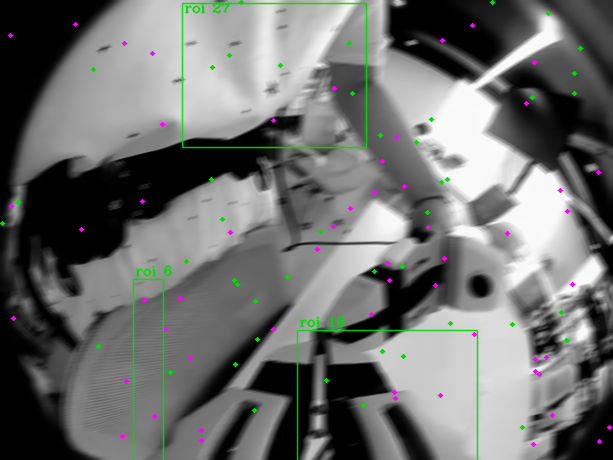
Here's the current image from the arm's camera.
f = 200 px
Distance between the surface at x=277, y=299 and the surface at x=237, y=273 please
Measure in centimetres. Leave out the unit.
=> 10.7
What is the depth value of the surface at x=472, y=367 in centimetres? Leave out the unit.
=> 32.0
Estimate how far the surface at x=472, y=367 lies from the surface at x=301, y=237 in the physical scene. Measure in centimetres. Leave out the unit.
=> 134.4
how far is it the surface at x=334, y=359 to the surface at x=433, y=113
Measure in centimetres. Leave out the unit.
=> 419.4
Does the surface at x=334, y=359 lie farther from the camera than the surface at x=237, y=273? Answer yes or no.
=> No
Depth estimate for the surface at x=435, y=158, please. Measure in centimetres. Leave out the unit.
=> 241.5
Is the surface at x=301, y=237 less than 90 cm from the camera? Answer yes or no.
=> No
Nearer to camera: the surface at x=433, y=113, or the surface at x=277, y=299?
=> surface at x=277, y=299
